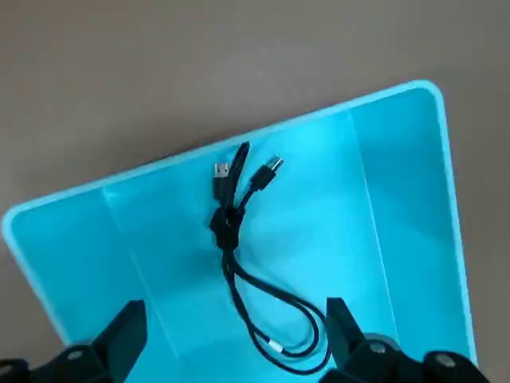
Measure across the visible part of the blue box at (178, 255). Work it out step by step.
Real span ≈ 24.7 cm
Edges: (24, 275), (458, 220)
Span in pixels = √((458 - 24)² + (275 - 220)²) = 437 px
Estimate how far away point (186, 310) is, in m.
0.290
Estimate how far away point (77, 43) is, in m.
0.231
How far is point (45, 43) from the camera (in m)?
0.228
